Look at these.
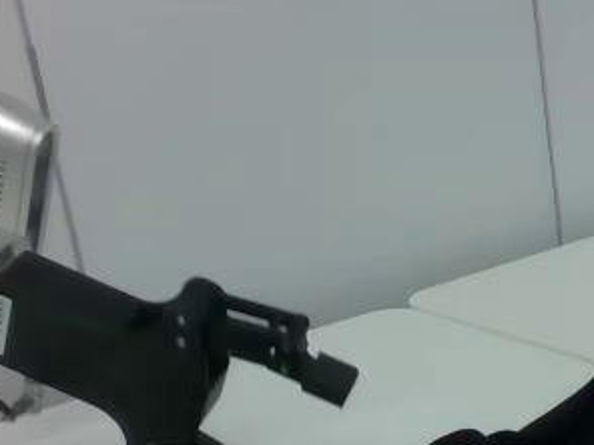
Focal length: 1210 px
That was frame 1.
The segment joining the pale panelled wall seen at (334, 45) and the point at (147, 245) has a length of 20 cm.
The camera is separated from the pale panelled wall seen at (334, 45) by 92 cm.
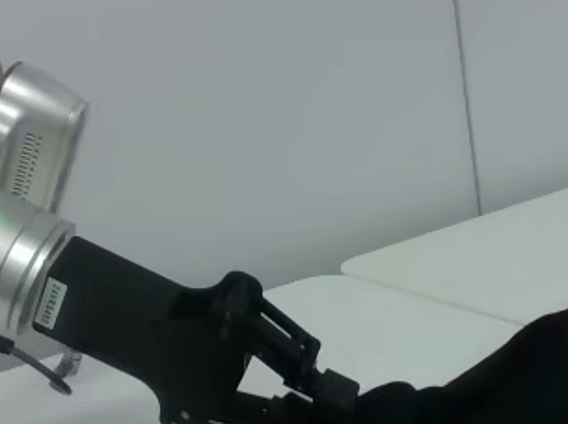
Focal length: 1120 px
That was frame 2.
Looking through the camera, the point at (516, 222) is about 96 cm away.
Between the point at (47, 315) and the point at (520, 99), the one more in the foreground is the point at (47, 315).
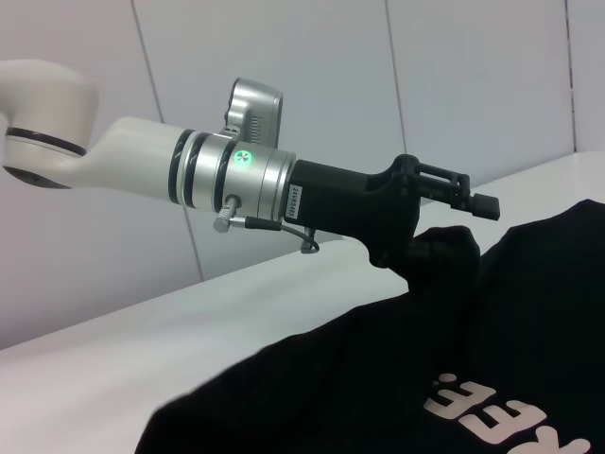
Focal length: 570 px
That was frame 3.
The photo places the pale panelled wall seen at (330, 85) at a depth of 92 cm.
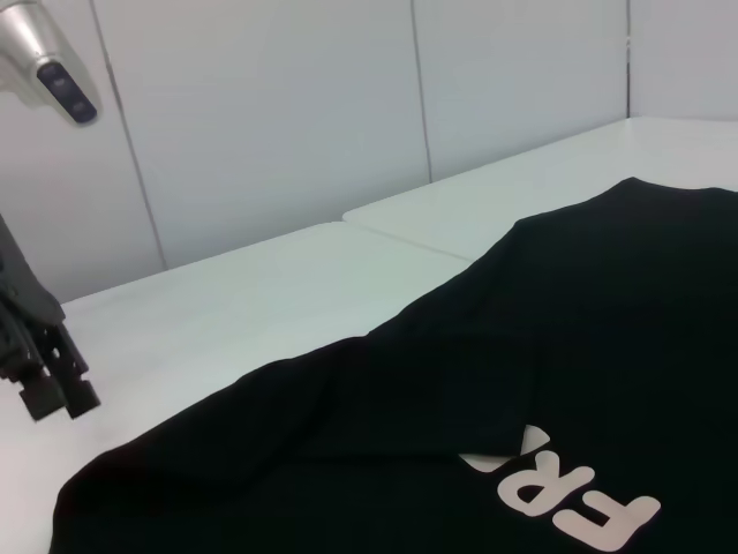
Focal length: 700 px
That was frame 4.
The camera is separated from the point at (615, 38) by 111 cm.
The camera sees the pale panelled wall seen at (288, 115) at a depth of 89 cm.
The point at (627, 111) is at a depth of 117 cm.
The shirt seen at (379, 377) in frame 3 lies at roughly 45 cm from the camera.
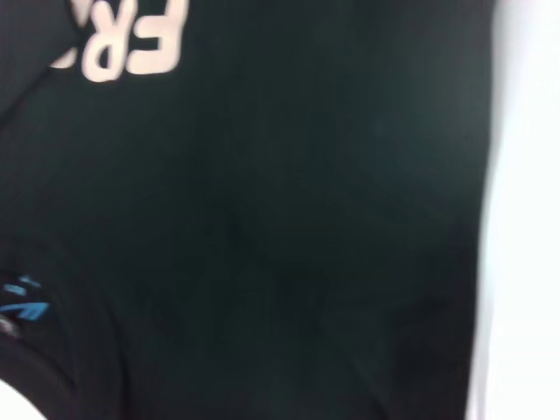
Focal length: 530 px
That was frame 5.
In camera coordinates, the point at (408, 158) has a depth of 22 cm.
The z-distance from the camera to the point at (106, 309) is 28 cm.
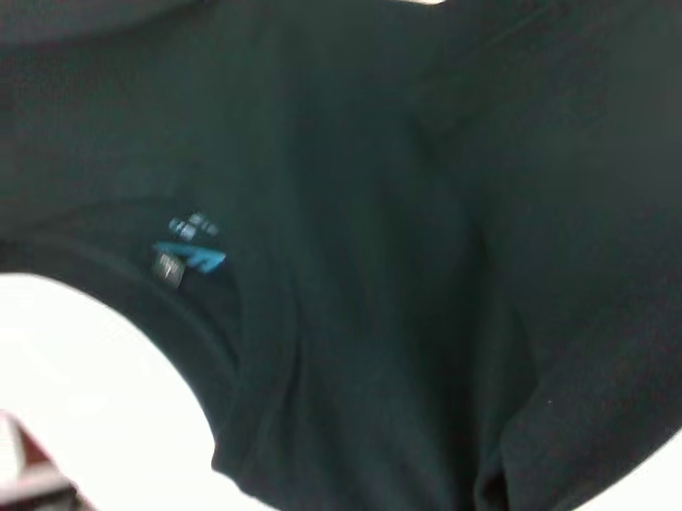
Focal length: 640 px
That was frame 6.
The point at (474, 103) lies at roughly 25 cm from the camera.
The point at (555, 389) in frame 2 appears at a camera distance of 59 cm.
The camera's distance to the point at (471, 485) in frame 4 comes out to 37 cm.
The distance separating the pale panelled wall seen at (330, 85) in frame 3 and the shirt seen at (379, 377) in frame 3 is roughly 58 cm.
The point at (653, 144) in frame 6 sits 22 cm from the camera.
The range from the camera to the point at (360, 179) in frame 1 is 94 cm.
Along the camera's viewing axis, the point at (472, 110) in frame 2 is 101 cm out.
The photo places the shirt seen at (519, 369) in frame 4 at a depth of 47 cm.
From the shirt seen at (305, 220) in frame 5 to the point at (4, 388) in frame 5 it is 21 cm.
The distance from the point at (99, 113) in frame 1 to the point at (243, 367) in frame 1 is 20 cm.
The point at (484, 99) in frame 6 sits 25 cm from the camera.
